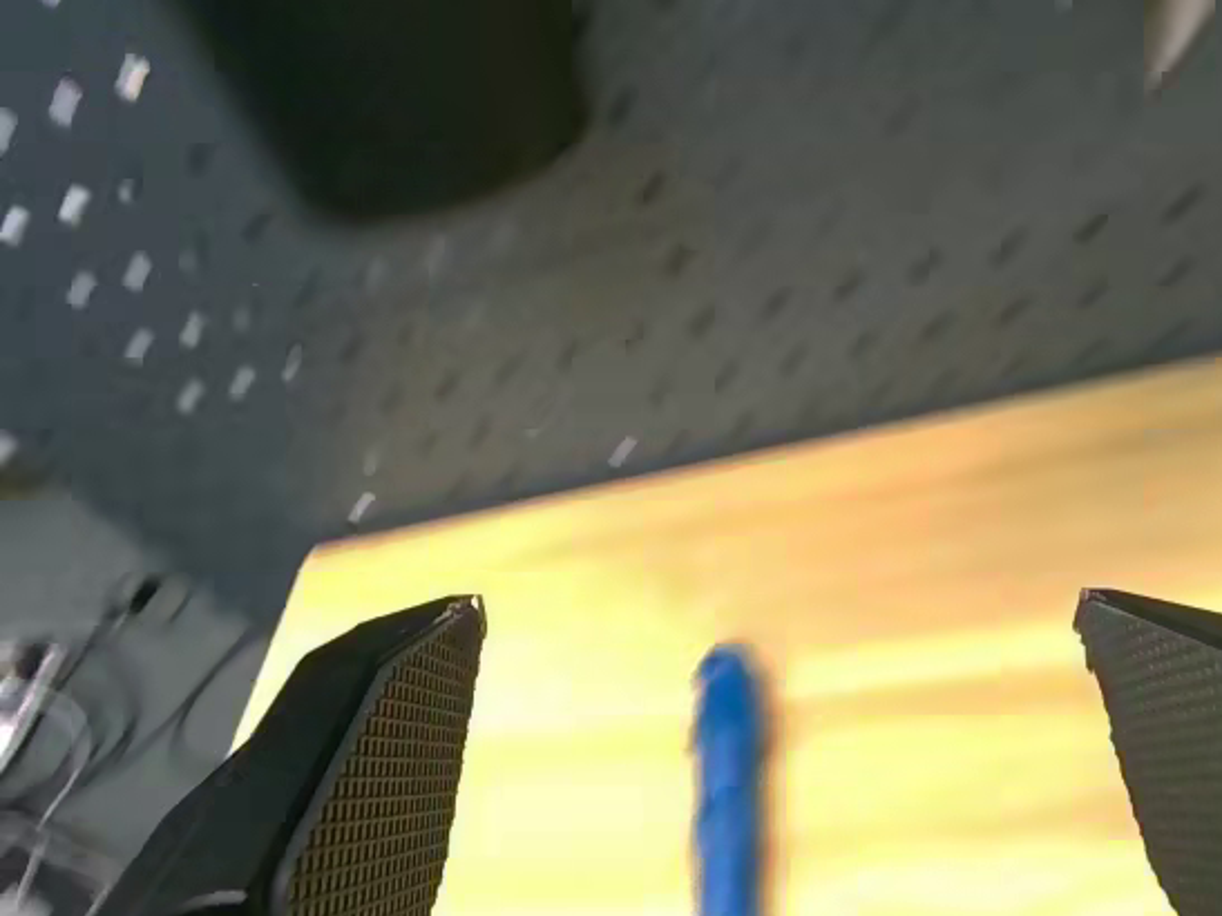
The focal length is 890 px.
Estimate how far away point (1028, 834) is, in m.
0.229
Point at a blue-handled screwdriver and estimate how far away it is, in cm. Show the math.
Position in the image: (724, 800)
Opposite edges: (701, 858), (761, 859)
Size in the image = √((761 − 701)² + (859 − 858)²) = 60 px
Physical size ≈ 1.7 cm
Depth = focal length × physical size ÷ size in the image = 890 × 1.7 ÷ 60 = 25.2 cm
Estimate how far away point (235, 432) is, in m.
0.368
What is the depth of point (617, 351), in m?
0.314
